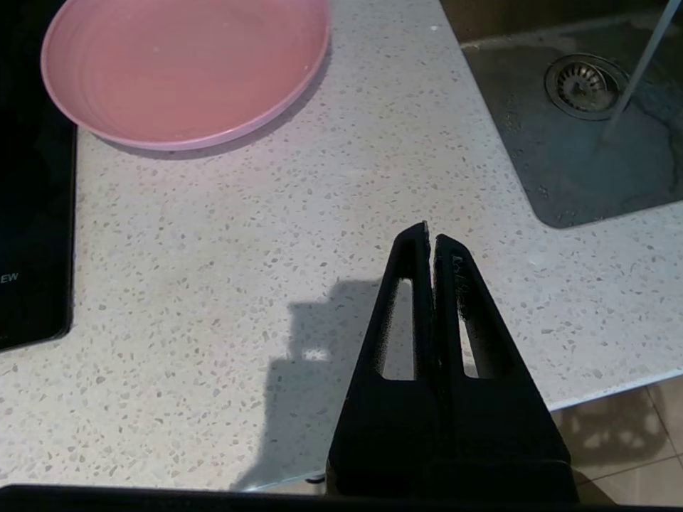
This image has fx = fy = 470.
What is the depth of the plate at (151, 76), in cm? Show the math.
Actual size: about 18.0 cm
Edge pixels: (41, 76), (314, 76)
Size in the image = 314 - 41 = 273 px
Depth = focal length * actual size / size in the image = 470 * 18.0 / 273 = 31.0 cm
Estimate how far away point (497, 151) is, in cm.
30.9
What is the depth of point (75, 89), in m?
0.31
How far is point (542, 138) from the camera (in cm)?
58.2
